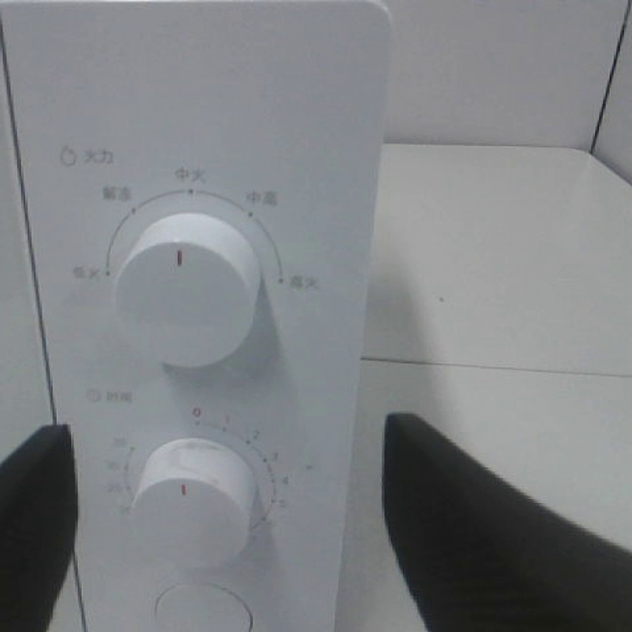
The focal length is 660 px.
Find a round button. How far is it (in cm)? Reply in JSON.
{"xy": [200, 612], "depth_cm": 24.1}
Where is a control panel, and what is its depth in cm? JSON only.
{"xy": [315, 132], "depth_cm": 16.1}
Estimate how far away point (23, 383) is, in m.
0.207
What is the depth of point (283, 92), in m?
0.158
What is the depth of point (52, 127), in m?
0.169
